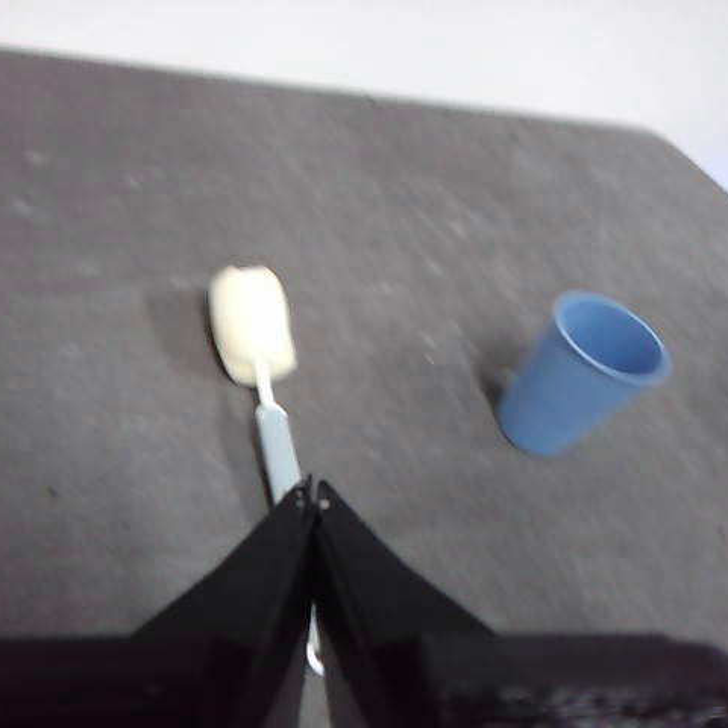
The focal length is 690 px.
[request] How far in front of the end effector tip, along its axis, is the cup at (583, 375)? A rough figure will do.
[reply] roughly 30cm
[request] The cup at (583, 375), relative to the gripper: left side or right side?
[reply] right
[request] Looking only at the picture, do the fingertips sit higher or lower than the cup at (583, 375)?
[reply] lower
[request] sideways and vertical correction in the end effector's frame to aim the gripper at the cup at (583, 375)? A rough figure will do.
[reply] right: 18cm; down: 9cm
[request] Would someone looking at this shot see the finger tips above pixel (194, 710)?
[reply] yes
